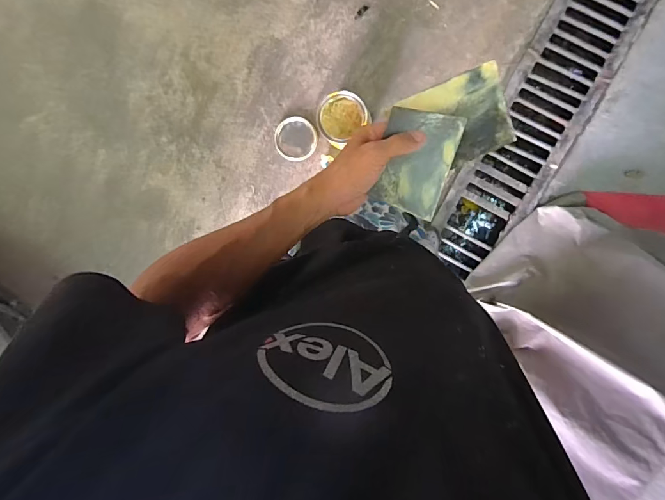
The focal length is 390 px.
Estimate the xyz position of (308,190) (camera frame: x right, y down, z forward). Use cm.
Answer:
(-2.4, -6.4, 42.0)

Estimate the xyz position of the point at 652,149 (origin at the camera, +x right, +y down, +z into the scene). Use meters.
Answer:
(1.131, -0.354, 1.300)

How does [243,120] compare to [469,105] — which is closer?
[469,105]

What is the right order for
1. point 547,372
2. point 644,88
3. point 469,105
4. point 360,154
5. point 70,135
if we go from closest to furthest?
point 360,154 < point 469,105 < point 547,372 < point 644,88 < point 70,135

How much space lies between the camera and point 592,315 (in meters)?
1.102

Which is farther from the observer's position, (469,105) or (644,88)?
(644,88)

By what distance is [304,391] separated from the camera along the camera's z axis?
20.7 cm

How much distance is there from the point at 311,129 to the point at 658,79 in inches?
47.80

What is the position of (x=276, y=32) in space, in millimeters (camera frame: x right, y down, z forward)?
(-189, -751, 1334)

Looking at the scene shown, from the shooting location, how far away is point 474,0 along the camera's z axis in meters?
1.255

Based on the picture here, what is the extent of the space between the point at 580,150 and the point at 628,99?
226 millimetres

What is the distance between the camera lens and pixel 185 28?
1374 millimetres

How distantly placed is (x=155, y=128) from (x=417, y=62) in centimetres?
94.7

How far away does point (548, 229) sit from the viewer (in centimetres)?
130.8

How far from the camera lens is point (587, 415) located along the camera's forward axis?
3.112 ft

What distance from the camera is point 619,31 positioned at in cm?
125.2

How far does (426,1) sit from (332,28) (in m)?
0.328

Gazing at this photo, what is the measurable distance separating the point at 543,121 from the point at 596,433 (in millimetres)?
993

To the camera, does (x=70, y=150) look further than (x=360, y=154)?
Yes

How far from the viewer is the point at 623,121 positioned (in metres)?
1.290

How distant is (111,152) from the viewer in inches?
55.97

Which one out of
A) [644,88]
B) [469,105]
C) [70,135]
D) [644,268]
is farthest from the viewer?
[70,135]

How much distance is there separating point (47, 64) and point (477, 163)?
5.092 ft
